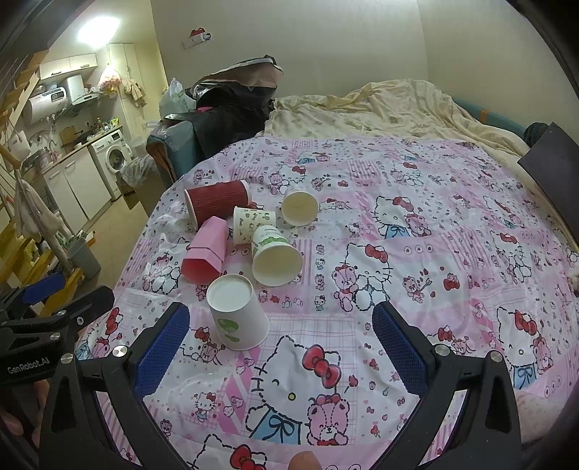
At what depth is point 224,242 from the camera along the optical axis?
37.8 cm

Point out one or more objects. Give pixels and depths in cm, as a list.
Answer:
- rumpled cream blanket (380, 105): 107.2 cm
- white cup (237, 314): 21.6 cm

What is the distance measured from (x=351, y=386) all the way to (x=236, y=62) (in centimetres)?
184.2

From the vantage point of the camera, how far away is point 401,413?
0.507 feet

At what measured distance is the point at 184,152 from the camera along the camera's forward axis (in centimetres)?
59.1

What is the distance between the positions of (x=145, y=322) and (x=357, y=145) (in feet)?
2.633

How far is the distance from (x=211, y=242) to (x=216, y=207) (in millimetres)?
99

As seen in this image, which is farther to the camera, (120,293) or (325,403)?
(120,293)

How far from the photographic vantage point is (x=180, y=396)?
193 millimetres

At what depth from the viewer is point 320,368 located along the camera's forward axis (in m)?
0.220

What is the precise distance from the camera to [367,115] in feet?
3.537

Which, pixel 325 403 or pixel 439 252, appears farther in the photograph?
pixel 439 252

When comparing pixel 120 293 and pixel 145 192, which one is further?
pixel 145 192

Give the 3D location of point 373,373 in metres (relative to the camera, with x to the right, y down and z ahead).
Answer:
(0.106, 0.150, 0.203)

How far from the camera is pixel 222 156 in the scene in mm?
619

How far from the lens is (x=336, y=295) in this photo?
30.2cm

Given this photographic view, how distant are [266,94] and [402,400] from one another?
1.339 metres

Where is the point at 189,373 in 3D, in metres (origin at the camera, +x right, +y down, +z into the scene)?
(-0.113, 0.165, 0.224)
